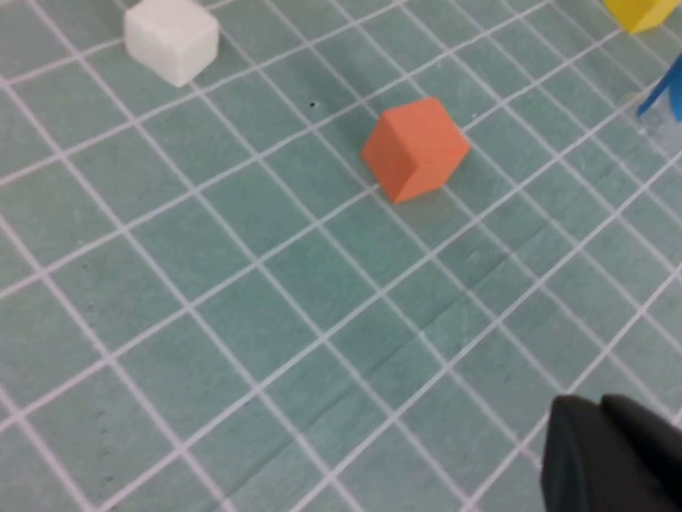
Give your best guess for how wide the orange cube near column 416, row 147 is.
A) 1.3 centimeters
B) 5.0 centimeters
C) 2.5 centimeters
B)
